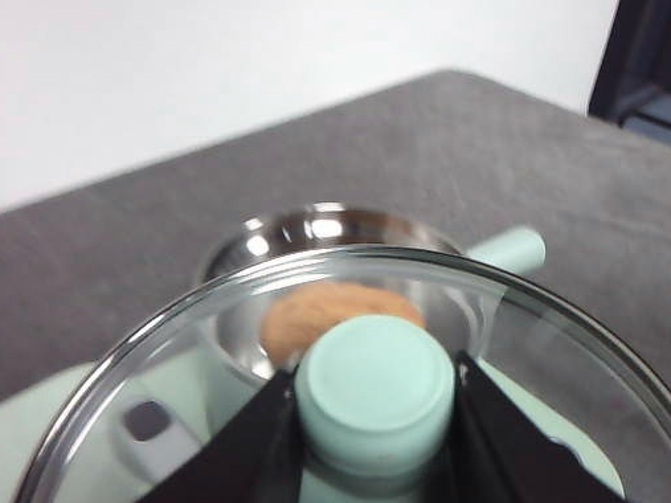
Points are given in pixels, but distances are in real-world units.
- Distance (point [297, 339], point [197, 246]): 403 millimeters
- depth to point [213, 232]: 590 millimeters
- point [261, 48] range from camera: 726 millimeters
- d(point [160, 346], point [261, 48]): 618 millimeters
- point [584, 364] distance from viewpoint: 170 millimeters
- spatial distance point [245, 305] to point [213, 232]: 416 millimeters
